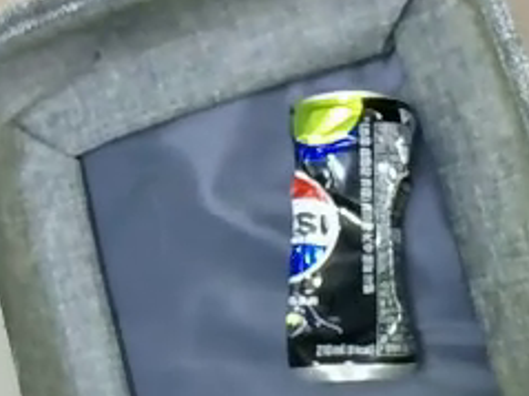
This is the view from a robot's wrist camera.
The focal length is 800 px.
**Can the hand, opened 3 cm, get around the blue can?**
No.

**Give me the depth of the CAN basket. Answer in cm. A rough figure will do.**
The CAN basket lies at roughly 35 cm from the camera.

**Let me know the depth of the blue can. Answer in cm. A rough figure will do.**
The camera sees the blue can at a depth of 31 cm.

